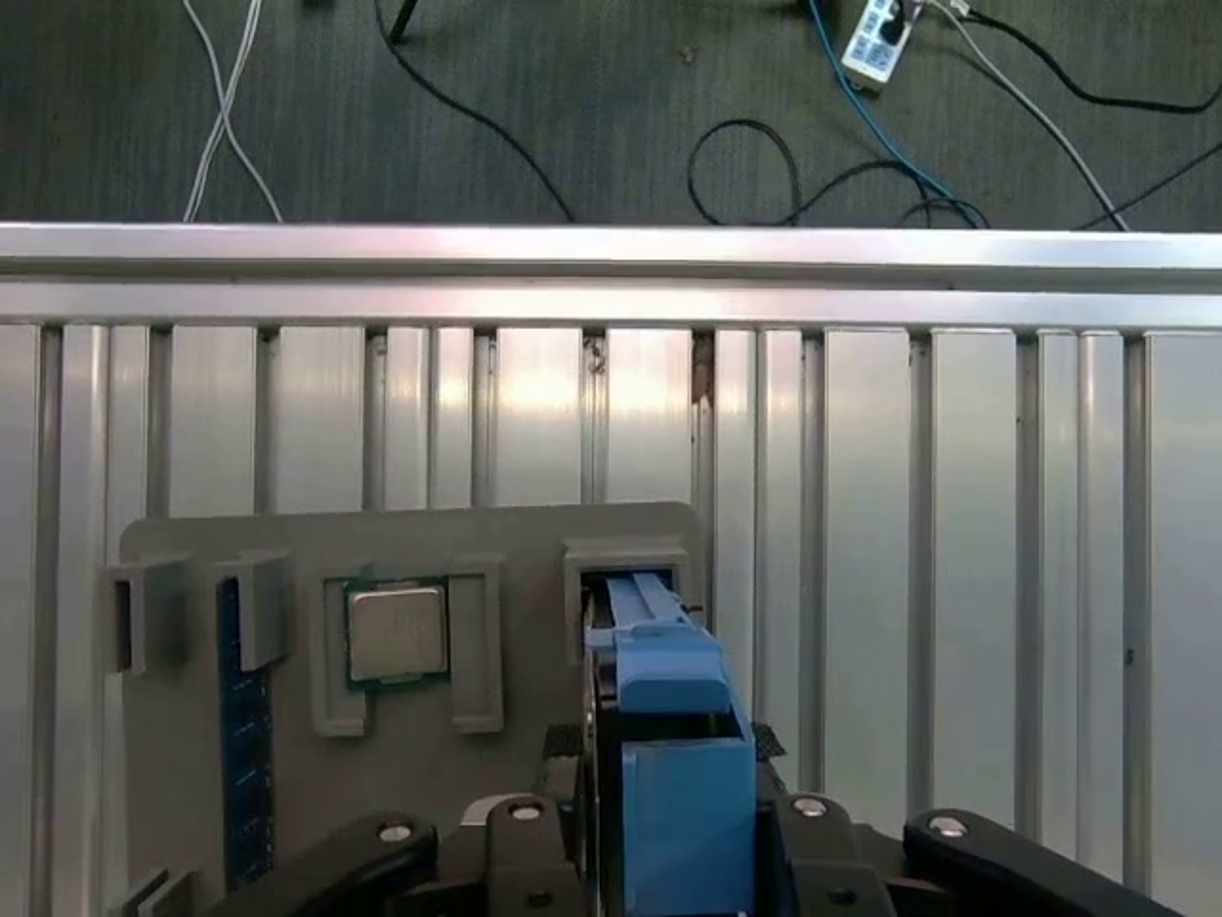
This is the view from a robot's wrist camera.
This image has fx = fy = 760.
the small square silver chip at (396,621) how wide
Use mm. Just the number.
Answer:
32
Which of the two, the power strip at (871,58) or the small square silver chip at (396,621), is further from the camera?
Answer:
power strip
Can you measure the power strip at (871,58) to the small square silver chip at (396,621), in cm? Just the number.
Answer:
116.9
